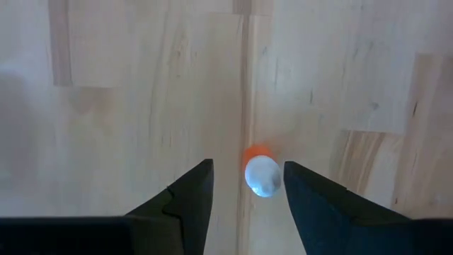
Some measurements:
Estimate the camera's range to the tiny bottle seen at [261, 172]. A rough figure will do.
0.11 m.
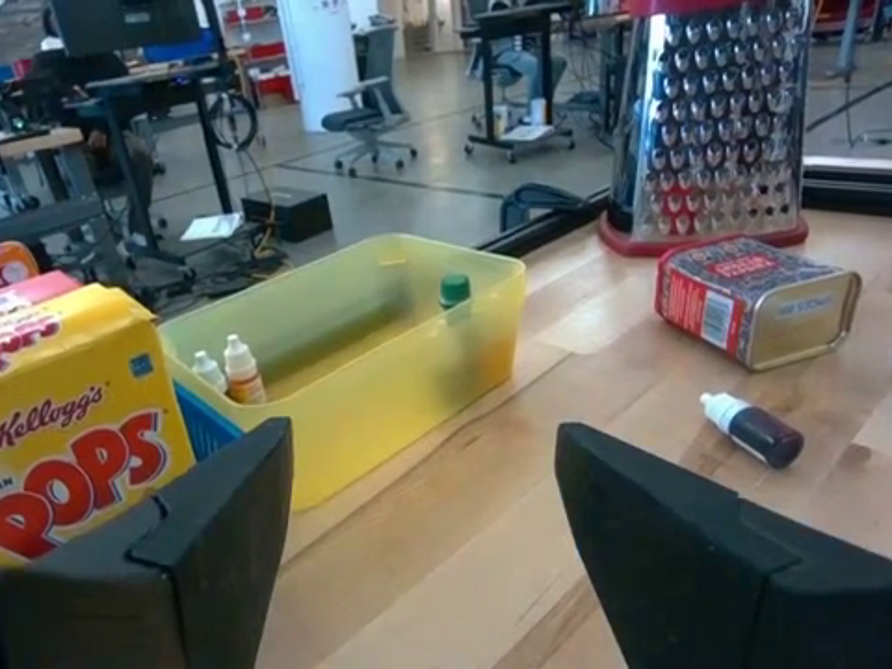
Estimate the camera's range to the yellow tray seen at [385, 354]. A rough figure will do.
0.28 m.
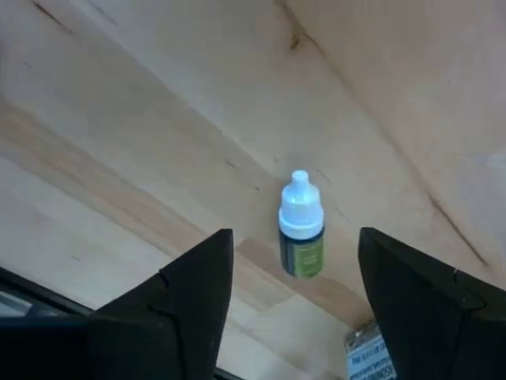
Estimate the camera's range to the green bottle seen at [302, 226]. A rough figure will do.
0.13 m.
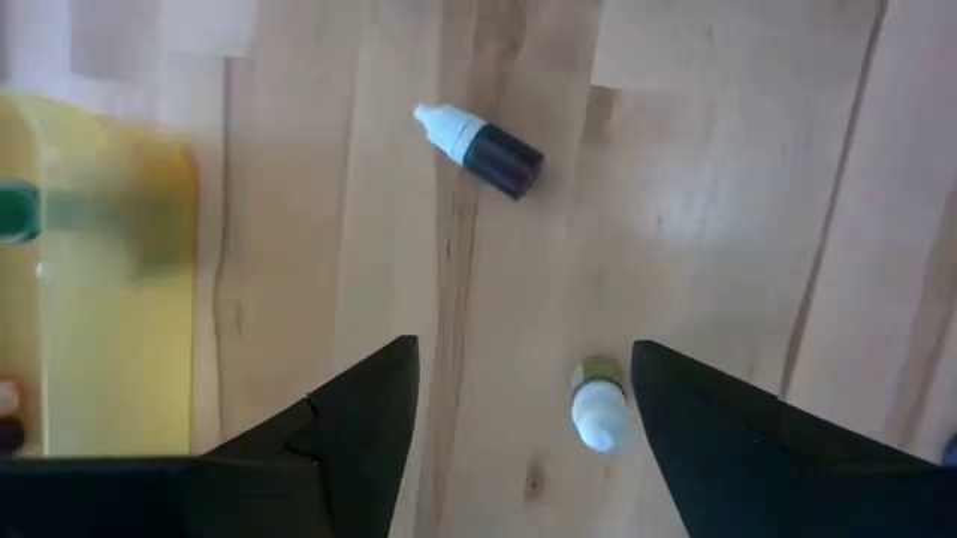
Estimate the camera's range to the dark white-capped bottle seen at [482, 147]. A rough figure will do.
0.16 m.
